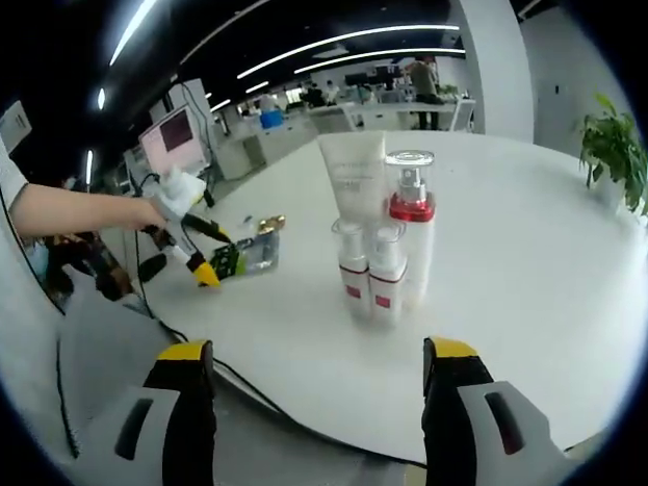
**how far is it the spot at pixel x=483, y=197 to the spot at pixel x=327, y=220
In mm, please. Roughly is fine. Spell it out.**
Three hundred forty millimetres.

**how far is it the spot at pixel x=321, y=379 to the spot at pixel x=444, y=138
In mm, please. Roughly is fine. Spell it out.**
Nine hundred sixty-six millimetres.

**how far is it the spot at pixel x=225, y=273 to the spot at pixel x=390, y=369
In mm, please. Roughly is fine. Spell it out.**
Three hundred ten millimetres.

